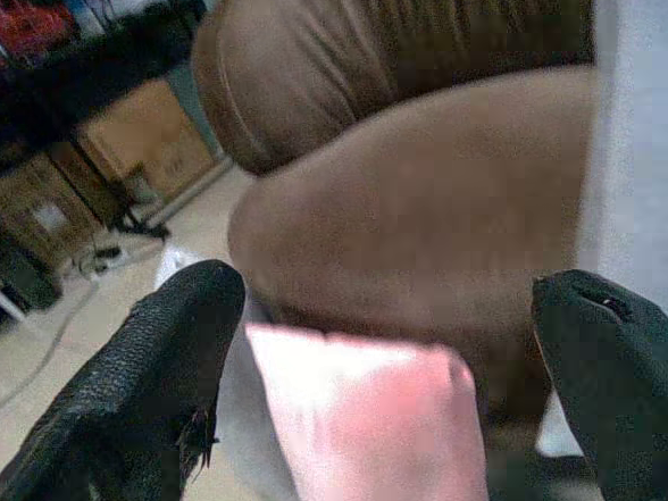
Q1. Depth of point (403, 198) from the viewer? (Unit: cm)
A1. 50.5 cm

Q2. I'd like the distance from the camera to the pink pillow at (367, 420). (Unit: cm)
A2. 41.8 cm

Q3. From this vantage point, how far off is point (520, 240)? (Unit: cm)
A3. 40.3 cm

Q4. Estimate how far from the lens point (294, 468) is. (Unit: cm)
A4. 51.4 cm

Q5. Estimate the distance from the camera to point (311, 377). (Unit: cm)
A5. 47.0 cm

Q6. does point (239, 138) exceed 150 cm in distance from the camera
A6. no

Q7. what is distance of point (285, 13) to the camera
(Unit: cm)
A7. 74.5 cm

Q8. Less than 20 cm between the lens and point (473, 456)?
A8. no

